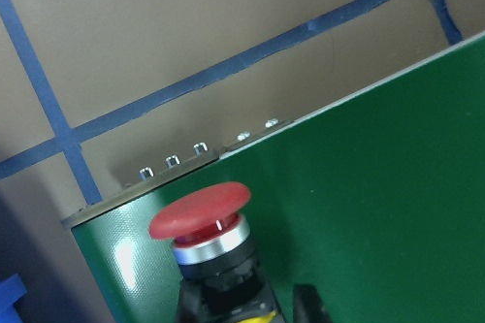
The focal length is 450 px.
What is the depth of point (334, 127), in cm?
20.6
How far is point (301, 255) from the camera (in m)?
0.208
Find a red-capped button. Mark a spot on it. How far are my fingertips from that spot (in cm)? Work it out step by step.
Where the fingertips would meet: pixel (246, 313), depth ≈ 16.0 cm
Red-capped button: pixel (199, 217), depth ≈ 15.0 cm
Forward = object depth - fingertip depth = 15.0 - 16.0 = -1.0 cm
Right of the fingertips ≈ -1.6 cm
Down from the fingertips ≈ -3.6 cm
Straight-line distance = sqrt(forward^2 + right^2 + down^2) = sqrt((-1.0)^2 + (-1.6)^2 + (-3.6)^2) = 4.1 cm
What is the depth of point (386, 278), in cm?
20.7
